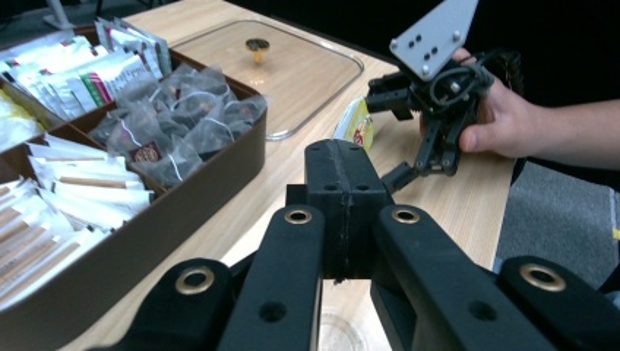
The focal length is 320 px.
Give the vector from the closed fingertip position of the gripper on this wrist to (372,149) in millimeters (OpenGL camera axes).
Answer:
(60, 34, -240)

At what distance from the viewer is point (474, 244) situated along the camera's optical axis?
279mm

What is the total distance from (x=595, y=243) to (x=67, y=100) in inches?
63.49

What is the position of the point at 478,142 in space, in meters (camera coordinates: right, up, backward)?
(0.147, 0.028, -0.272)

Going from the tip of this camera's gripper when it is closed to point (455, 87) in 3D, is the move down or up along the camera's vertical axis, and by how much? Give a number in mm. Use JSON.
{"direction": "up", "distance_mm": 74}

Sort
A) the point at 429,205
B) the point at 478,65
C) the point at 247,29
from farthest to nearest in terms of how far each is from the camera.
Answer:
the point at 247,29
the point at 429,205
the point at 478,65

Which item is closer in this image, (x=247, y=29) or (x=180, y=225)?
(x=180, y=225)

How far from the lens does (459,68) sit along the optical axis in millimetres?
241

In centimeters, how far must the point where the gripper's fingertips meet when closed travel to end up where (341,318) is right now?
14.5

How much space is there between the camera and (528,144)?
0.967 feet

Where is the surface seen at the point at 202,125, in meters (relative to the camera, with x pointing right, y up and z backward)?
(-0.083, 0.039, -0.248)

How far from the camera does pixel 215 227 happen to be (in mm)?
262

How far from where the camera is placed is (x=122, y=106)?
27.2cm

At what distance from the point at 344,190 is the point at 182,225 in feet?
0.602

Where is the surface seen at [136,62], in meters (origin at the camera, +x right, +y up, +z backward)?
(-0.162, 0.107, -0.297)

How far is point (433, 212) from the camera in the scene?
299 mm

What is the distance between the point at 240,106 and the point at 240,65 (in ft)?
0.644

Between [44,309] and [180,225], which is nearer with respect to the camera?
[44,309]

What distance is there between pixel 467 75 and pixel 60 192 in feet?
0.991

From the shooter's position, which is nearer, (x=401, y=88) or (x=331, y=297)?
(x=331, y=297)

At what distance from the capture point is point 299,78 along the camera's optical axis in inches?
17.27

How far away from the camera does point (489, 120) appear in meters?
0.288

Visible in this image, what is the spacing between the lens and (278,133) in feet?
1.152

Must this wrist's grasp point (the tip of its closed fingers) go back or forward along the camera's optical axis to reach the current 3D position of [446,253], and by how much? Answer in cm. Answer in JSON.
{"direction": "back", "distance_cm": 4.7}

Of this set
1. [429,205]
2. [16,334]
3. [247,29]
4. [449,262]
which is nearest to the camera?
[449,262]

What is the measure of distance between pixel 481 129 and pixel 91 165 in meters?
0.310

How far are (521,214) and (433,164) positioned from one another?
1.224 metres
